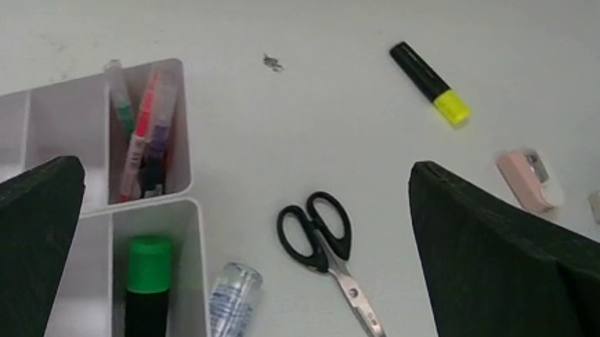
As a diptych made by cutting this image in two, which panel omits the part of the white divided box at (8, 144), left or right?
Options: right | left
right
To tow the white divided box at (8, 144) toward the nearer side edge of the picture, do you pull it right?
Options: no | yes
no
